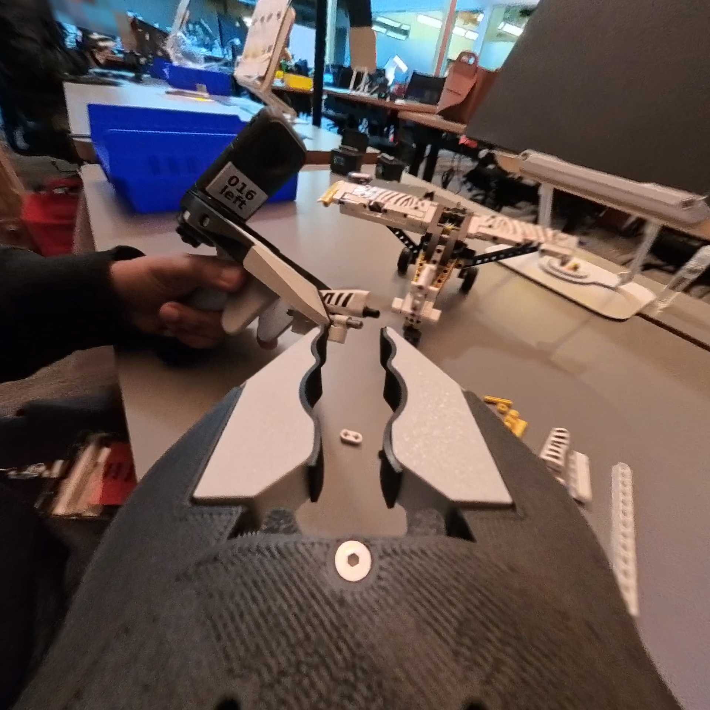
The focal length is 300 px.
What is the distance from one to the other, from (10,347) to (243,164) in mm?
211

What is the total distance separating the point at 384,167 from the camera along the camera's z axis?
723mm

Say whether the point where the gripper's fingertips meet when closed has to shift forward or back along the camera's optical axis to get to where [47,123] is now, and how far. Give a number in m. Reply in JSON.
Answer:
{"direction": "forward", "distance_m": 1.385}

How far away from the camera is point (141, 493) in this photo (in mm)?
64

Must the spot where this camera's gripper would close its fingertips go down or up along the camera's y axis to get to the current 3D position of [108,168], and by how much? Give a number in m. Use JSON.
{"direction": "up", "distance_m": 0.233}

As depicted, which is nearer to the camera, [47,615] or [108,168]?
[47,615]

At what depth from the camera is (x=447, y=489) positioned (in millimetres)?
65

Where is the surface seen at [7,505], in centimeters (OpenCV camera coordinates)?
(-23.6, 10.2, 20.3)

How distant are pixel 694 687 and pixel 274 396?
0.24m

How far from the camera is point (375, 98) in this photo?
7.472 feet

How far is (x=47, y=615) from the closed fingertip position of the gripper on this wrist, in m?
0.27

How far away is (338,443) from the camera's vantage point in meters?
0.21

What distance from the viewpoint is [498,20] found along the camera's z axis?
449.4 cm

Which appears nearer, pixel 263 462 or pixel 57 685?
pixel 57 685

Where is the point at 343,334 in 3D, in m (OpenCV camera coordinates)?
(-0.006, -0.011, 0.167)

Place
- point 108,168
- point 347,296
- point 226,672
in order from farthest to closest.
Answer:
point 108,168
point 347,296
point 226,672

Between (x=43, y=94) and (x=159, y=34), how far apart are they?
0.97 metres

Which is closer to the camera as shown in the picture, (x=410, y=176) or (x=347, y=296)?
(x=347, y=296)

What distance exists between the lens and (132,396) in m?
0.22

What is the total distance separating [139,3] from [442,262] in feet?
20.77

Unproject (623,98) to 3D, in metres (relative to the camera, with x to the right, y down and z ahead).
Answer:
(0.304, -0.290, 0.338)

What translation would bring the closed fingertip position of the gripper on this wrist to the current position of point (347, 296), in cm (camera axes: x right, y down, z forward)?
(-0.4, -1.9, 1.5)

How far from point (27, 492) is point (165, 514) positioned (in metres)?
0.35

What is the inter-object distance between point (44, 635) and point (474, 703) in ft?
0.91

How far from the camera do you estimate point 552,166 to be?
372 millimetres

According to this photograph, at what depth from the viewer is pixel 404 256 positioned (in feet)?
1.29

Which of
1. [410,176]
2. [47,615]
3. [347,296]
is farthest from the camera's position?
[410,176]
